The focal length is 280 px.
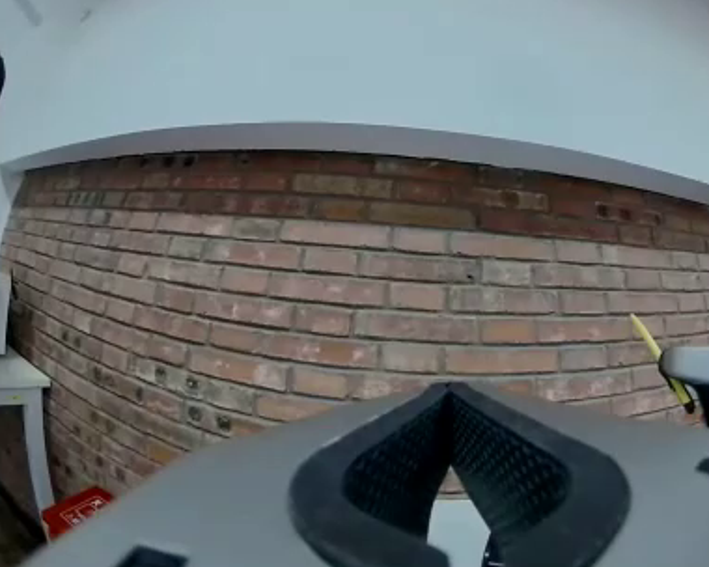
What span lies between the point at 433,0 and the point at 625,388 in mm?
1087

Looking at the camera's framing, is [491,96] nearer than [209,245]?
Yes

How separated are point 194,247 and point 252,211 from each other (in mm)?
164

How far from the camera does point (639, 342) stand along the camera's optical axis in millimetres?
420

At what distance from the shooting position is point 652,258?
433 millimetres

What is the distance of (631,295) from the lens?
1.437 ft

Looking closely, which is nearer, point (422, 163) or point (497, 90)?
point (497, 90)

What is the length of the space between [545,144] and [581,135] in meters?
0.097

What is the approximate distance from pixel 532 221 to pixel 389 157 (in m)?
0.360

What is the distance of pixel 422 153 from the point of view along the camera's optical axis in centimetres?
52.8

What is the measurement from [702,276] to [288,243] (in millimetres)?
1068

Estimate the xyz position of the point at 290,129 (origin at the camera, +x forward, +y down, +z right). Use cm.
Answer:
(52.6, -29.9, -14.2)

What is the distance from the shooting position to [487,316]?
0.507m

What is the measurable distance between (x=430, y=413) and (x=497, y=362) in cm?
47.3

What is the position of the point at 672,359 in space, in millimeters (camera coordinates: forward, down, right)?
(123, 70, 224)

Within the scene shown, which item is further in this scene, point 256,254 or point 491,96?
point 256,254

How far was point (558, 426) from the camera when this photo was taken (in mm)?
66

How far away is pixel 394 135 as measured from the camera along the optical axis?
483 millimetres

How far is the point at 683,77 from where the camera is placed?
317mm

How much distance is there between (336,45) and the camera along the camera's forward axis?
52.1cm

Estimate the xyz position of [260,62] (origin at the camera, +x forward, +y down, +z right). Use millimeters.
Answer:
(552, -493, -253)
